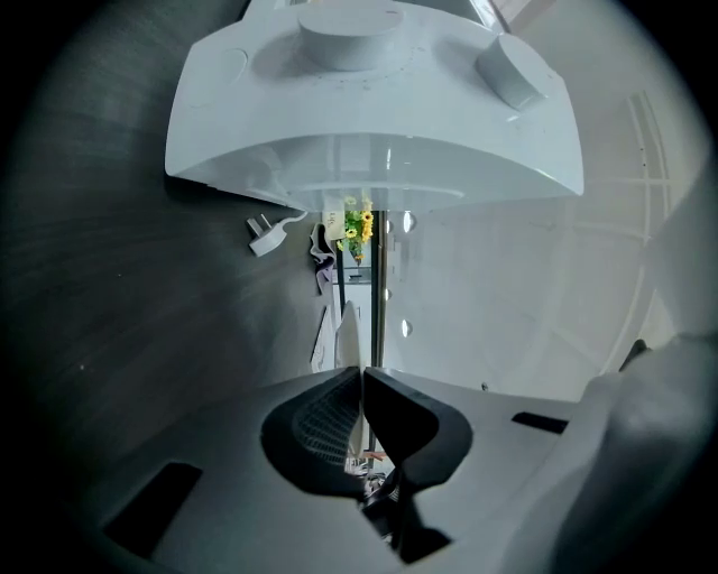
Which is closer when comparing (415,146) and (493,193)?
(415,146)

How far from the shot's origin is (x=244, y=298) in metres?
0.151

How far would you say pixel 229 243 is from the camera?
127 mm

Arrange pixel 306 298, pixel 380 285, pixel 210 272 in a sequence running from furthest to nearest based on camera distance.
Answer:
pixel 380 285 → pixel 306 298 → pixel 210 272

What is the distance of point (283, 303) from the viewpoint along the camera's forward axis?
0.812 feet

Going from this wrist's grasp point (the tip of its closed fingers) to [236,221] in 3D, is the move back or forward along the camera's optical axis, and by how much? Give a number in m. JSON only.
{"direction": "forward", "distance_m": 0.024}

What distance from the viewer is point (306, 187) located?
120 mm

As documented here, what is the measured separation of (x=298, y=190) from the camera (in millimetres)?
125

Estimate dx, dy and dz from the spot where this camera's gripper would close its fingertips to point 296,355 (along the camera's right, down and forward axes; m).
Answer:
(-0.121, 0.072, 0.183)

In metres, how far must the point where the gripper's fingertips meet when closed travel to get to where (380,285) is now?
0.784

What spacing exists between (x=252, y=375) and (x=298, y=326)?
0.160m

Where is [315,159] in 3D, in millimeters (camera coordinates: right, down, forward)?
(-21, -63, 71)

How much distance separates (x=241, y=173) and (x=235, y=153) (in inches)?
1.05

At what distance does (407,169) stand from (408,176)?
13 mm

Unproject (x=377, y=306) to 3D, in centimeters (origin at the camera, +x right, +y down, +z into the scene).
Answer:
(10.6, 10.2, 92.3)

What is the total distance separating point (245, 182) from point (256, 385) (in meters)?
0.195

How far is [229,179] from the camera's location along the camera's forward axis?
7.7 centimetres

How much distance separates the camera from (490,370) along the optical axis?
2694 millimetres

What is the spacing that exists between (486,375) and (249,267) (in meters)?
4.217

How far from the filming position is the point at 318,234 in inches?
18.09

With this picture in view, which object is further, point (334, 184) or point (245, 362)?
point (245, 362)

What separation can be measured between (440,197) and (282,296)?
241 millimetres

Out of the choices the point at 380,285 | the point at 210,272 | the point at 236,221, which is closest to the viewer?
the point at 210,272

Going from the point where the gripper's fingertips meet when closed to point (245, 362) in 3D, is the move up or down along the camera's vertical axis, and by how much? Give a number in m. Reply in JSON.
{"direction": "down", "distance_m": 0.022}

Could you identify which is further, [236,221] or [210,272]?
[236,221]

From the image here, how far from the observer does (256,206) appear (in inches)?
6.50

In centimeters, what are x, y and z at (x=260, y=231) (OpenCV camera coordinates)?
(-10.1, -5.9, 15.9)
